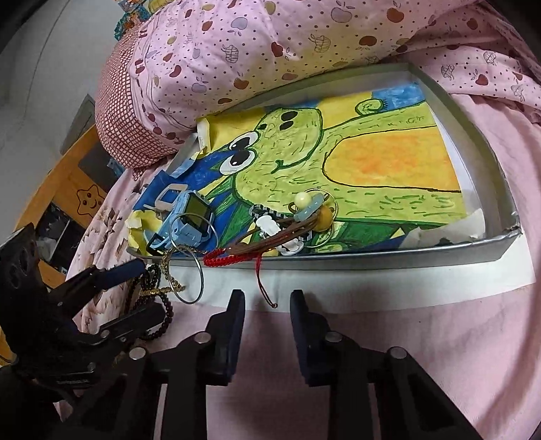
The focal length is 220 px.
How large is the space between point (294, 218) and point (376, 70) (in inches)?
9.04

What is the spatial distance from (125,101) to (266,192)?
33.1 centimetres

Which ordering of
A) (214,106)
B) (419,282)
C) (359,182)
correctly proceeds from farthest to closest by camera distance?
1. (214,106)
2. (359,182)
3. (419,282)

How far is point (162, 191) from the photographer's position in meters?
0.27

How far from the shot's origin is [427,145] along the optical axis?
141mm

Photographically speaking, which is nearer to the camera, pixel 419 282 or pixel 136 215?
pixel 419 282

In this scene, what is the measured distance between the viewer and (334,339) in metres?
0.07

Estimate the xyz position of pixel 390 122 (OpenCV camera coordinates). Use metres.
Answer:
(0.118, -0.099, 0.176)

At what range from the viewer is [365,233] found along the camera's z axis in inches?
4.99

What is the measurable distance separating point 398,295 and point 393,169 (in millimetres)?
96

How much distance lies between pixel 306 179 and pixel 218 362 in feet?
0.51

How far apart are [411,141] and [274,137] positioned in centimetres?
15.6

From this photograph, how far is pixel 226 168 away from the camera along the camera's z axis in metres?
0.26

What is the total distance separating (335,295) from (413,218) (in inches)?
2.71

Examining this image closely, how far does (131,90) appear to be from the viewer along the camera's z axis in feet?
0.90

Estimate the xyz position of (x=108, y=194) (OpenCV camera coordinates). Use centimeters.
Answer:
(-40.4, -7.5, 43.5)

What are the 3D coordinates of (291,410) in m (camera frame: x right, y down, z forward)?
(0.012, 0.102, 0.084)

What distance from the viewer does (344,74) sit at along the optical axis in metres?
0.22

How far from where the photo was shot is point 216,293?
160mm

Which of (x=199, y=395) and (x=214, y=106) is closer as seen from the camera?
(x=199, y=395)

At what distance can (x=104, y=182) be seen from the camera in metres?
1.40

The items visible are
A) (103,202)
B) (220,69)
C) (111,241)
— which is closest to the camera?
(220,69)
